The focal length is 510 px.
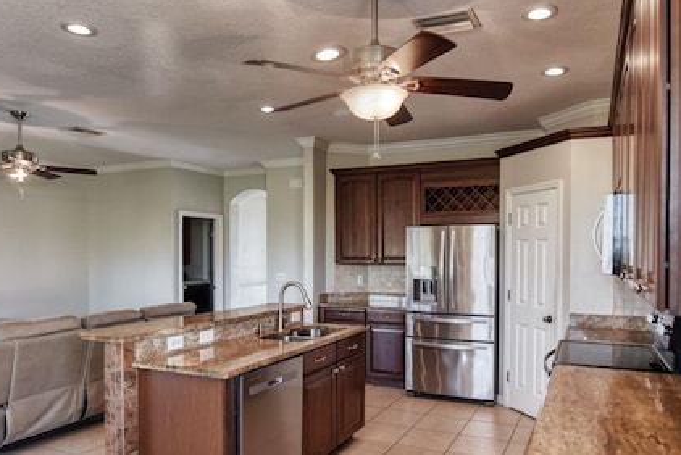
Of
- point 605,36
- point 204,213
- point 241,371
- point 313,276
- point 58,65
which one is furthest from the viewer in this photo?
point 204,213

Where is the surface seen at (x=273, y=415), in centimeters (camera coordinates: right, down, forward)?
(-38, 107, 285)

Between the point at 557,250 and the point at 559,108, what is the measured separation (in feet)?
4.30

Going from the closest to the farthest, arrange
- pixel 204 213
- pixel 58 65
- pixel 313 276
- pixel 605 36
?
pixel 605 36 < pixel 58 65 < pixel 313 276 < pixel 204 213

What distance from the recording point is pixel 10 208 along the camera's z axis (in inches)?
279

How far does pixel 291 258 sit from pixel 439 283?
2.38 meters

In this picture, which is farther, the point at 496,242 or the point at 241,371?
the point at 496,242

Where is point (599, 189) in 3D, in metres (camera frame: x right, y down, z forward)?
(2.09, -0.30, 4.03)

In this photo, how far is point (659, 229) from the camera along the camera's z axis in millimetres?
1137

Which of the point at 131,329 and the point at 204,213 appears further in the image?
the point at 204,213

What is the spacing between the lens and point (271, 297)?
682cm

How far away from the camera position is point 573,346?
10.0 feet

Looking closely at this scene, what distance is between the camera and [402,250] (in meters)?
5.70

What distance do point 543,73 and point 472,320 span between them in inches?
93.2

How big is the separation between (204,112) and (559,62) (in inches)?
122

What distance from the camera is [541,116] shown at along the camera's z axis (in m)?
4.85

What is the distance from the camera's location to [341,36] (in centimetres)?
312

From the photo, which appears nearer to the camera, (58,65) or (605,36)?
(605,36)

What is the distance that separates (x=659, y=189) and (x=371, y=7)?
1981mm

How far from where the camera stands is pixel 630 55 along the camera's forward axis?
6.62ft

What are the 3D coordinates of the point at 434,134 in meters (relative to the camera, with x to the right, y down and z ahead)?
(1.05, -1.01, 5.64)

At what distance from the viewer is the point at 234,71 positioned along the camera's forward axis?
12.5ft

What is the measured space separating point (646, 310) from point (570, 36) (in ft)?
7.08
